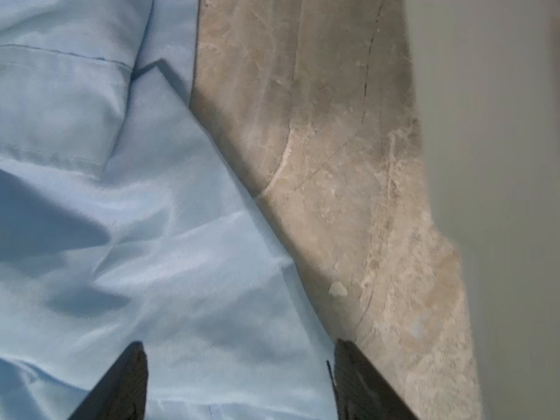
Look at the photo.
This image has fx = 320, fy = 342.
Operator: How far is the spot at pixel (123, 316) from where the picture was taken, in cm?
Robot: 17.7cm.
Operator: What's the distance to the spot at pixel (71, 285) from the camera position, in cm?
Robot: 16.5cm.
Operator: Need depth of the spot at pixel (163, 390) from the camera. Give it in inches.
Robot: 7.2in.
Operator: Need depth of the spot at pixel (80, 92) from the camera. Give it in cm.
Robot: 13.8cm.
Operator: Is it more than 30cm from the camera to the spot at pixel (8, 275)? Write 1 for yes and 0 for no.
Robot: 0
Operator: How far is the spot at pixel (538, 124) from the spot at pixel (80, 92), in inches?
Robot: 7.7in.
